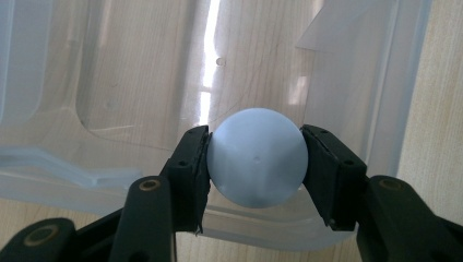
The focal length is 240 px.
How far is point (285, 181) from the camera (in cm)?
8.0
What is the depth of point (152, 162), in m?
0.18
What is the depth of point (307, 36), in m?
0.17
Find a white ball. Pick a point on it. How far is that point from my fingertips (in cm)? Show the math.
Where the fingertips would meet: at (251, 146), depth ≈ 11.4 cm
White ball: at (258, 155), depth ≈ 7.9 cm
Forward = object depth − fingertip depth = 7.9 − 11.4 = -3.5 cm
Right of the fingertips ≈ -0.1 cm
Down from the fingertips ≈ 0.1 cm
Total distance = √(forward² + right² + down²) = √((-3.5)² + (-0.1)² + 0.1²) = 3.5 cm
